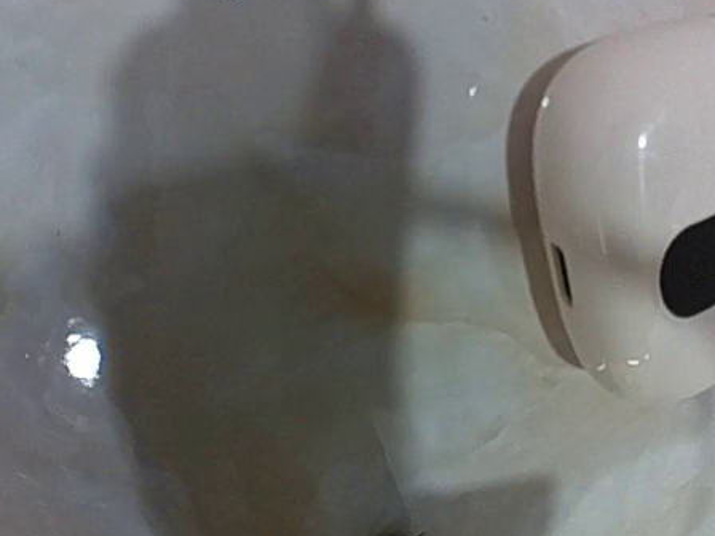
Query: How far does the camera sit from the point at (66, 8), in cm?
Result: 5.4 cm.
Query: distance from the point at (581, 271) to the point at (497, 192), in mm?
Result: 18 mm.
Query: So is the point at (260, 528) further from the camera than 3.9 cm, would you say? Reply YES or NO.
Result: YES.
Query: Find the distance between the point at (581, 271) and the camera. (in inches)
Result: 2.4 in.
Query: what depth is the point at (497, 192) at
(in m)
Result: 0.073 m.
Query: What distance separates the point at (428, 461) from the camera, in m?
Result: 0.086 m.
